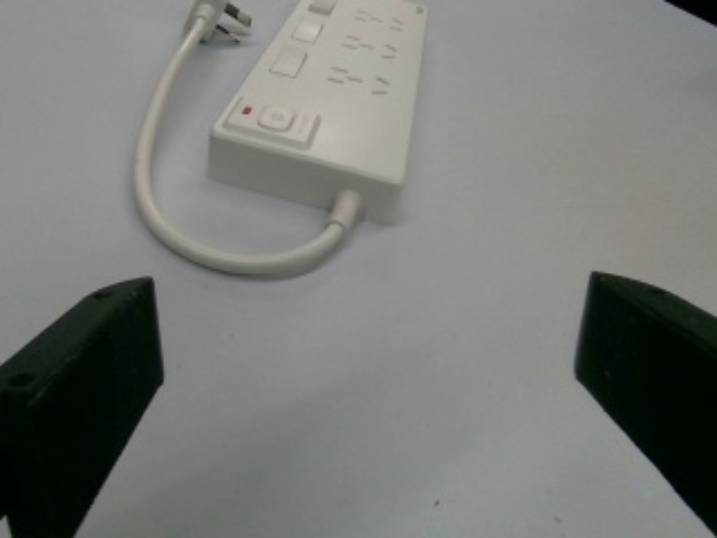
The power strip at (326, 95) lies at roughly 240 millimetres from the camera.
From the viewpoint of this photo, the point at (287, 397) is 157 millimetres away.
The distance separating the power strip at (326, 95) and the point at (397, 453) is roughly 170 millimetres.
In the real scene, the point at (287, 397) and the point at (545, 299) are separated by 121 millimetres, point to point.
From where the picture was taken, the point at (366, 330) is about 182 millimetres away.
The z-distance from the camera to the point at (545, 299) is 215 millimetres.
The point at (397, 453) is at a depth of 153 millimetres.
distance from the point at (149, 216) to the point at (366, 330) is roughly 96 millimetres
